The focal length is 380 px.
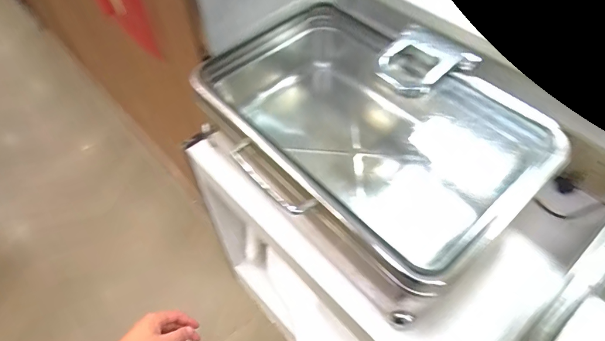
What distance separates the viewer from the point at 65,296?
146.3cm

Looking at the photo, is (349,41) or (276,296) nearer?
(349,41)

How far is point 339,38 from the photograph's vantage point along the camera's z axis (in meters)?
0.897

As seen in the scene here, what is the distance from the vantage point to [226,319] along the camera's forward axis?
4.721ft

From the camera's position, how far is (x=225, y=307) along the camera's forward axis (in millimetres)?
1455

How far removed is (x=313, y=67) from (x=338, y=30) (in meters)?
0.098

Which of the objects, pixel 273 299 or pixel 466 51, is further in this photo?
pixel 273 299

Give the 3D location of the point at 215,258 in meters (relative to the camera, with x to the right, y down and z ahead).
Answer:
(-0.343, 0.344, 1.472)

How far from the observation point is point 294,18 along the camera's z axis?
0.794 metres

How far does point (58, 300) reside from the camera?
1.457 meters

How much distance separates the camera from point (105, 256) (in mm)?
1515

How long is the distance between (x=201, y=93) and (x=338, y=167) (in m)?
0.296

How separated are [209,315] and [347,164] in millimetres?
1045

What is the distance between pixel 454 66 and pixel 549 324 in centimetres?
43.8

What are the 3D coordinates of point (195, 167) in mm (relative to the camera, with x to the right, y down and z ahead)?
(-248, -7, 876)

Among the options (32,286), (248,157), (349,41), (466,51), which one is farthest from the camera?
(32,286)

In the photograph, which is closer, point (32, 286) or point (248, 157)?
point (248, 157)

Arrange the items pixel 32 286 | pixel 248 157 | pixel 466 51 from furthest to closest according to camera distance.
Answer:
pixel 32 286
pixel 466 51
pixel 248 157

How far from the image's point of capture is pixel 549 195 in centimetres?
74.9

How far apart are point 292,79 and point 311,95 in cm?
7.7

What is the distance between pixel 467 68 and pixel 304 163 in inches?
13.34

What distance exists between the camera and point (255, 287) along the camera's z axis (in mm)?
1302

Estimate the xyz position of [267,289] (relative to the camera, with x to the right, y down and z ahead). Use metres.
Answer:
(-0.120, 0.411, 1.296)
